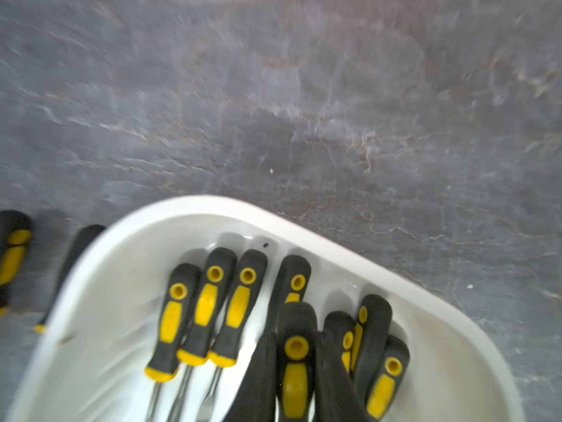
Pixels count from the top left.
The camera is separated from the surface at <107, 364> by 11.5 cm.
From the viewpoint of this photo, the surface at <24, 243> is 14.3 cm away.
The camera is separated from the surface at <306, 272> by 12.6 cm.
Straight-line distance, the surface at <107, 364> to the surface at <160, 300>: 3.2 cm.
